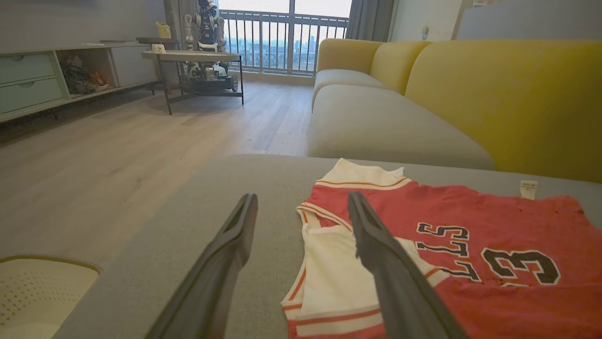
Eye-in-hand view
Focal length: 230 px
Give the 3D distance separating the spot at (100, 40) and the spot at (509, 34).
Answer:
Approximately 3.217 m
At which pixel can you see the jersey, and how far away, in m? Not visible? Then just say "can't see it".
Answer:
(471, 244), 0.275 m
